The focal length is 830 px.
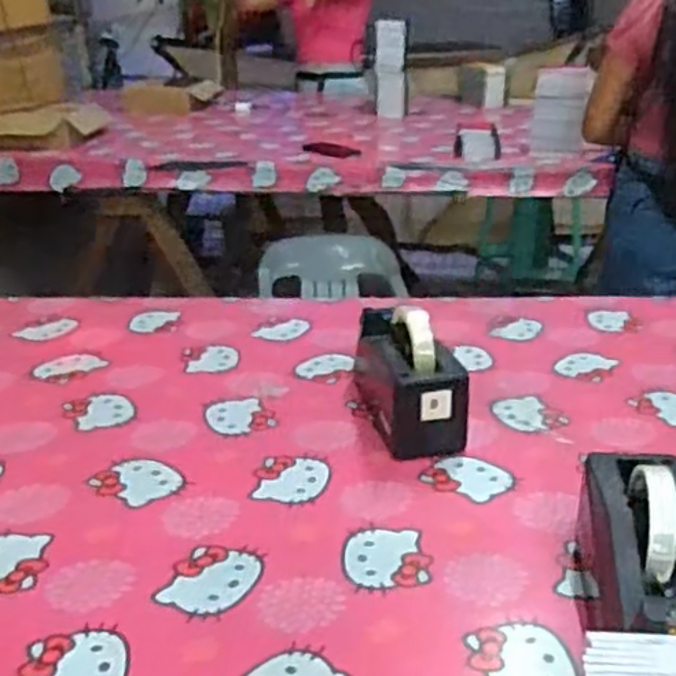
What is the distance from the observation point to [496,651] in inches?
23.24

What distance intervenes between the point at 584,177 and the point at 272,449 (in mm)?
1515

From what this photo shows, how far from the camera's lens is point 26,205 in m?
2.27

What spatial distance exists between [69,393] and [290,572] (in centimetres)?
42.7

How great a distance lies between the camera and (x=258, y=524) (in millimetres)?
745

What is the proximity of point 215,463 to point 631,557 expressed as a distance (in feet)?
1.41

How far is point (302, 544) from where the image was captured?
2.346 feet

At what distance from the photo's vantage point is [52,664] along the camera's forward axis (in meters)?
0.60

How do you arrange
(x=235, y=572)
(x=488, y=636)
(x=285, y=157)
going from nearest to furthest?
1. (x=488, y=636)
2. (x=235, y=572)
3. (x=285, y=157)

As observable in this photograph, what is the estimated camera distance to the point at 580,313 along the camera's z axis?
46.32 inches

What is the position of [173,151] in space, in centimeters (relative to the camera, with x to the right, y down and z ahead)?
(-44.1, -50.3, 233.7)

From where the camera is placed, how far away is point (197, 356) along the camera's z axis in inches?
42.40

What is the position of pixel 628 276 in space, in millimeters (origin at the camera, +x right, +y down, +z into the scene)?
(703, -148, 1970)

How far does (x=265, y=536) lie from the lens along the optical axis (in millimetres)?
728

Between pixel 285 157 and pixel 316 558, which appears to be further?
pixel 285 157

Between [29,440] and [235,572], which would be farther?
[29,440]

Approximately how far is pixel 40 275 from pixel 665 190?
1.62 m

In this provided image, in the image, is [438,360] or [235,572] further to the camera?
[438,360]

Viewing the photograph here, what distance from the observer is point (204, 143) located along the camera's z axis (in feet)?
7.79

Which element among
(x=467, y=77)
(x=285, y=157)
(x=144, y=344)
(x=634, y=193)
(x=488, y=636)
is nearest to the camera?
(x=488, y=636)

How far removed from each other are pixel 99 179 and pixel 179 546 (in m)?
1.71

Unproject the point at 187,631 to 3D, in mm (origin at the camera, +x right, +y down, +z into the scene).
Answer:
(-112, 221, 627)

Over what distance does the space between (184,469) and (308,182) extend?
1357mm
